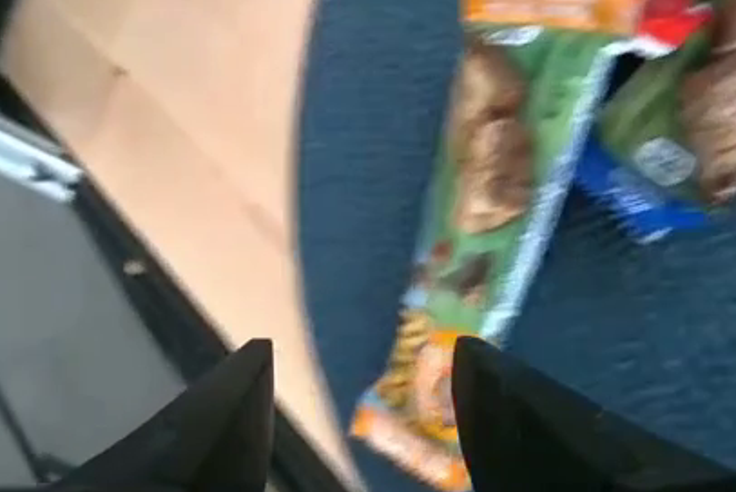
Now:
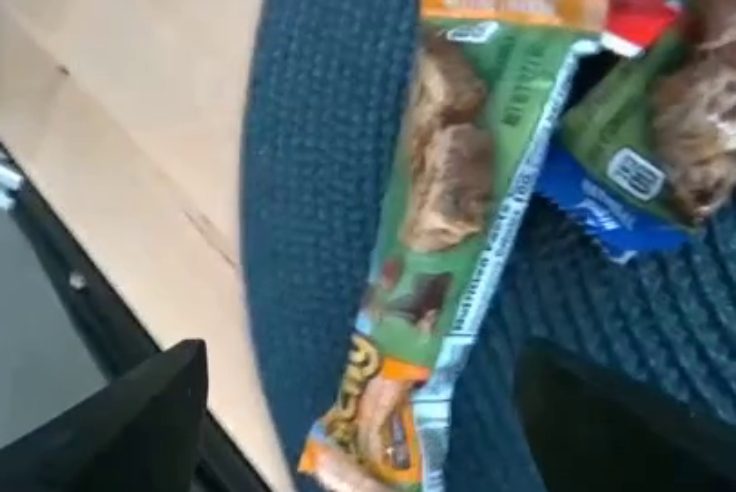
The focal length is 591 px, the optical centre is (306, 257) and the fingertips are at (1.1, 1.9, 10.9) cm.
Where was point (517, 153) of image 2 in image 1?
[555, 144]
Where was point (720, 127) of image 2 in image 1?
out of view
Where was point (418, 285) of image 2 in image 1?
[466, 263]
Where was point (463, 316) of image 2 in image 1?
[506, 291]
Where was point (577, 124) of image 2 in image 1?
[610, 117]
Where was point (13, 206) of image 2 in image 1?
[73, 199]
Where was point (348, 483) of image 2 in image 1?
[400, 444]
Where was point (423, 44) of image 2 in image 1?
[466, 46]
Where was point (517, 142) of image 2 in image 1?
[555, 134]
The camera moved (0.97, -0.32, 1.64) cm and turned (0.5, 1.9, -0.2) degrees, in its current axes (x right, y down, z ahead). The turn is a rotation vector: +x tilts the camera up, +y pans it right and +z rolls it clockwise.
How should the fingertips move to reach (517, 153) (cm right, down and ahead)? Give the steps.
Same point in image 1: (555, 144)
Lens distortion: small, but the point shifts too little to triangulate reliably
Estimated depth ≈ 12.2 cm
Right of the camera = (x − centre x) × depth ÷ focal length = (517 − 306) × 12.2 ÷ 591 = 4.4 cm
Down from the camera = (y − centre y) × depth ÷ focal length = (153 − 257) × 12.2 ÷ 591 = -2.1 cm
From the fingertips = (right, down, depth) − fingertips = (4.4, -2.1, 12.2) − (1.1, 1.9, 10.9) = (3.3, -4.0, 1.3) cm
Would the fingertips close on that exact spot? no
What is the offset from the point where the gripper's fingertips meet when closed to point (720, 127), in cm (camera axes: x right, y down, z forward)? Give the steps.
Same point in image 1: out of view, so can't triangulate
Estimated depth ≈ 10.2 cm
Right of the camera = (x − centre x) × depth ÷ focal length = (720 − 306) × 10.2 ÷ 591 = 7.1 cm
Down from the camera = (y − centre y) × depth ÷ focal length = (127 − 257) × 10.2 ÷ 591 = -2.2 cm
From the fingertips = (right, down, depth) − fingertips = (7.1, -2.2, 10.2) − (1.1, 1.9, 10.9) = (6.0, -4.1, -0.7) cm
Would the fingertips close on that exact spot? no
